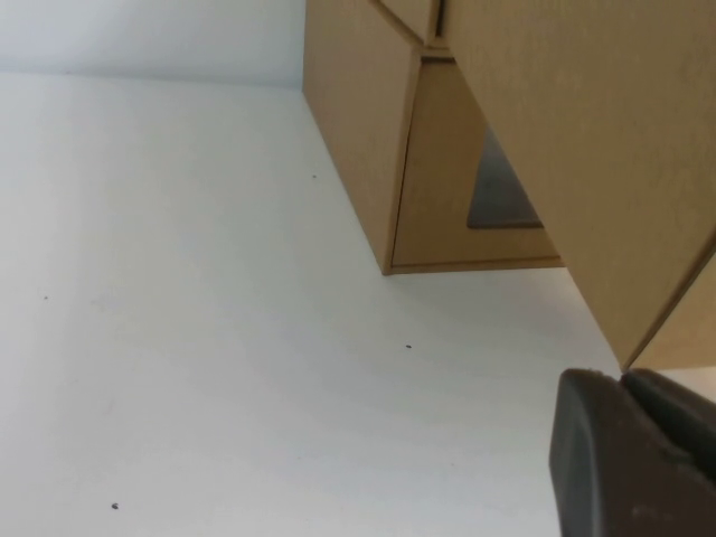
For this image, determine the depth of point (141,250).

43.4 centimetres.

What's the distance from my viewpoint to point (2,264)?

41.2 centimetres.

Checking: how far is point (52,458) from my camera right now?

29.5 centimetres.

